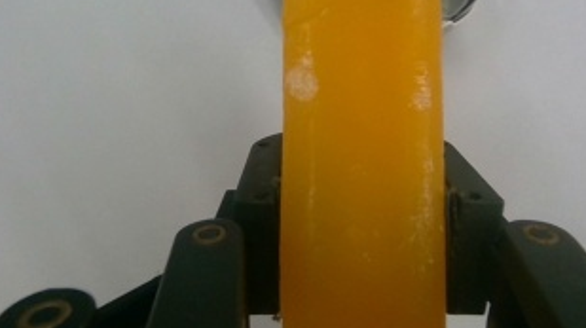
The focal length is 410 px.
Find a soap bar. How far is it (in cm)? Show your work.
Pixel: (363, 188)
Opposite edges: (283, 147), (440, 147)
Span in pixels = 440 − 283 = 157 px
Actual span ≈ 2.9 cm
Distance from the camera = focal length × actual span / span in pixels = 410 × 2.9 / 157 = 7.6 cm
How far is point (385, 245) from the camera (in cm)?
7.3
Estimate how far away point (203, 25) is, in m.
0.243
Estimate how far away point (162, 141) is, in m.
0.228
